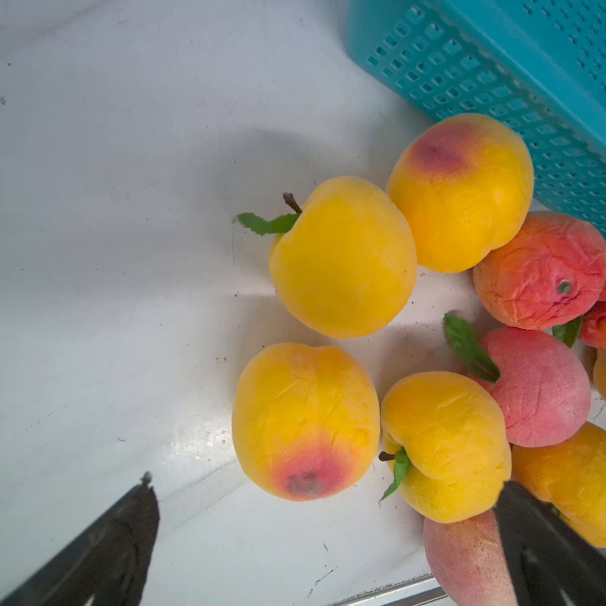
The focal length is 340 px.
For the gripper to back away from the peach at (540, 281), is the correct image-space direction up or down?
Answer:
Down.
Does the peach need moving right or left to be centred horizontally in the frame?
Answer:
Left.
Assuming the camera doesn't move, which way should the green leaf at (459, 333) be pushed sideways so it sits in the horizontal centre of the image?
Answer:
Left.
